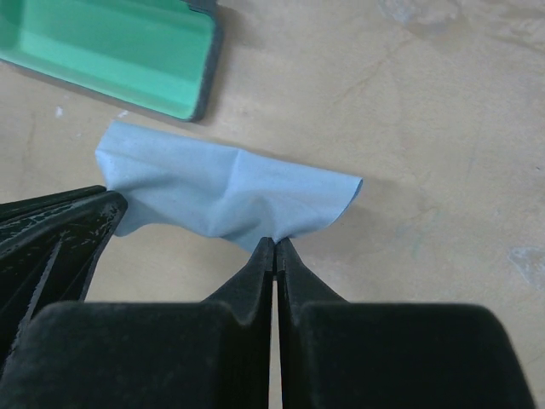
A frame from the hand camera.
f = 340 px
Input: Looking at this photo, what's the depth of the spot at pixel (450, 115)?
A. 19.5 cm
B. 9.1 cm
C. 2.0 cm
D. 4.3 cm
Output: A.
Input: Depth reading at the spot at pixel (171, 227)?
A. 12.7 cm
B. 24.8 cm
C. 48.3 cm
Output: B.
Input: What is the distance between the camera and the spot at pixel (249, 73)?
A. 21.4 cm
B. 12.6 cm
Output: A.
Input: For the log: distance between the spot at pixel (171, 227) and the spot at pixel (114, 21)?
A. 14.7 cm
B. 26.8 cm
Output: A.
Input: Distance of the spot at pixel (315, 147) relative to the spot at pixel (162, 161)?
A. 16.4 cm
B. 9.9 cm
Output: B.
